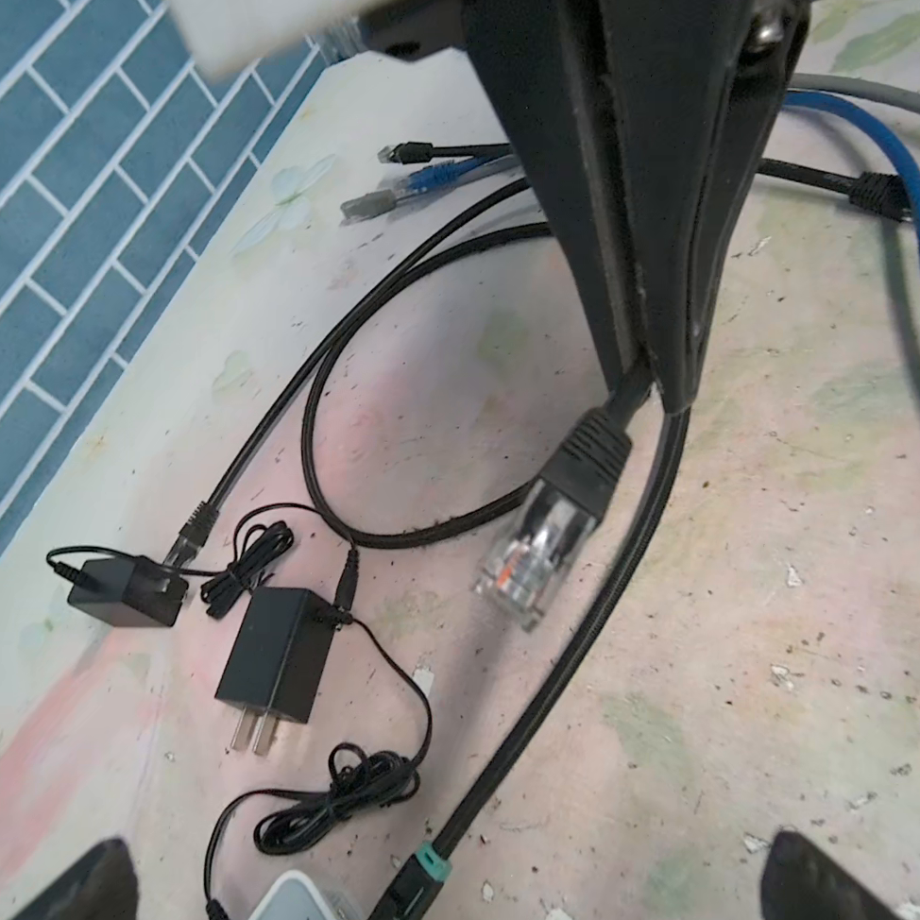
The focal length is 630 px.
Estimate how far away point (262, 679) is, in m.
0.263
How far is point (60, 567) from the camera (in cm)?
33.6
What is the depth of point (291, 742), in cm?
27.3
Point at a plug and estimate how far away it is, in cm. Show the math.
Location: (275, 657)
Edges: (228, 657), (318, 683)
Size in the image = sqrt((318 - 228)^2 + (683 - 657)^2) = 94 px
Real size: about 4.0 cm
Distance = focal length * real size / size in the image = 630 * 4.0 / 94 = 26.8 cm
